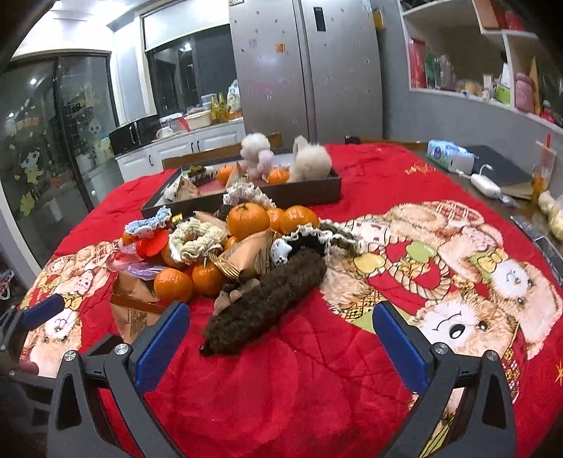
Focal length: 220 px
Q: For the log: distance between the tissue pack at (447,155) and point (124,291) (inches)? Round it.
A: ~27 inches.
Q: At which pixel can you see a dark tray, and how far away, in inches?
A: (303,192), 12 inches
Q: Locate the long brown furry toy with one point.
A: (267,299)
